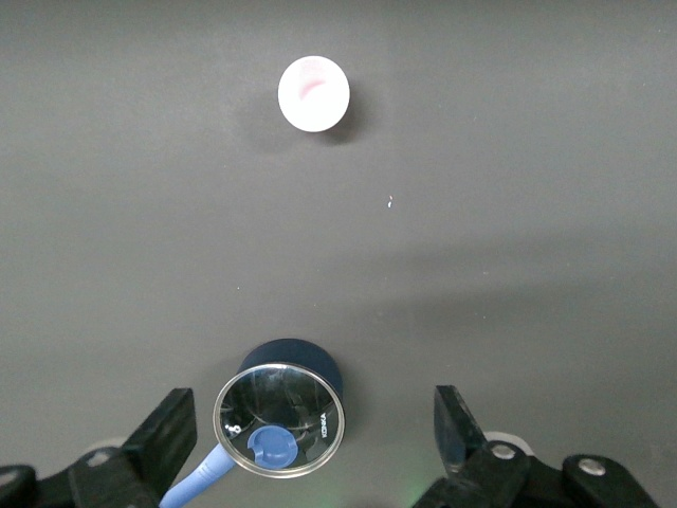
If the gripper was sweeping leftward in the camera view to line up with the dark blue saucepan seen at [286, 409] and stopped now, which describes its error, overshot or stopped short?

stopped short

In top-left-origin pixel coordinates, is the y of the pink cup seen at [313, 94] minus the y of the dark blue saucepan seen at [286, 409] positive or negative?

negative

